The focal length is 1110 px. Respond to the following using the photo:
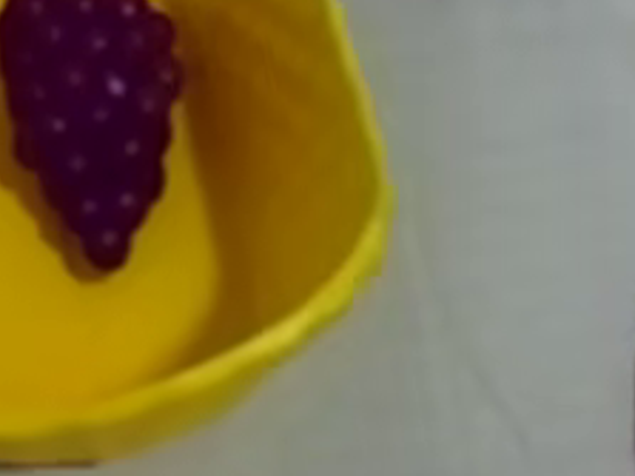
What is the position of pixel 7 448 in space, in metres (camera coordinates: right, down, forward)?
(-0.090, 0.062, 0.310)

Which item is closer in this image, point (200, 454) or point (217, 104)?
point (200, 454)

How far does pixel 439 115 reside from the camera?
17.88 inches

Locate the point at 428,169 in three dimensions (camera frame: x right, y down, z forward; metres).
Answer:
(0.045, -0.027, 0.445)

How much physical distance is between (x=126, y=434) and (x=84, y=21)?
0.159 meters

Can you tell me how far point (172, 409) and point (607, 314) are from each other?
20.1 centimetres

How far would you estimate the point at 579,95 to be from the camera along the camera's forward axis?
462mm

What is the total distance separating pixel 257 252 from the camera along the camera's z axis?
41.2 cm

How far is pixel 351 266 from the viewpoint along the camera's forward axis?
0.302 m

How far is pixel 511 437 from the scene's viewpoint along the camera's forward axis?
40.7 centimetres

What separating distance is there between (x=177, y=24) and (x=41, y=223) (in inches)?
4.09

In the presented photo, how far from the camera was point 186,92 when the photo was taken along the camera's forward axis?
0.443 meters

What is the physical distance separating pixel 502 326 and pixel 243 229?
4.20 inches

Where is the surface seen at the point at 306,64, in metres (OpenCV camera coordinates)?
(-0.003, -0.057, 0.359)

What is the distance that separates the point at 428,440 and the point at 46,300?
0.502 ft

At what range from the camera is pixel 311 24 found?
35.2 cm

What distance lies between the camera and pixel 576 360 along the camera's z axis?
420mm

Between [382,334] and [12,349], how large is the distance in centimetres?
14.0

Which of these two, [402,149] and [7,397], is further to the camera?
[402,149]

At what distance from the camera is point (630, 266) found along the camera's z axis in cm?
43.5
